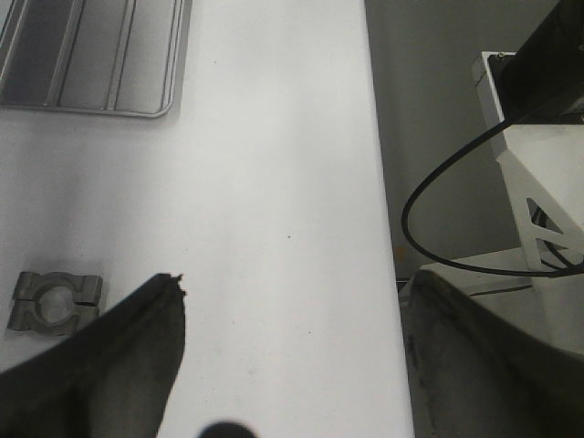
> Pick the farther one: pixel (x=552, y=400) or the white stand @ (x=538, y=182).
the white stand @ (x=538, y=182)
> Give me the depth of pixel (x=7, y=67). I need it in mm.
approximately 368 mm
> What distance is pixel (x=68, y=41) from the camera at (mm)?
approximately 386 mm
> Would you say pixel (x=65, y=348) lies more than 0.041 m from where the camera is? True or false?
true
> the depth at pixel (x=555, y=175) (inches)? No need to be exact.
approximately 15 in
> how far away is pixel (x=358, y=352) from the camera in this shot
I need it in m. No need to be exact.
approximately 0.32 m
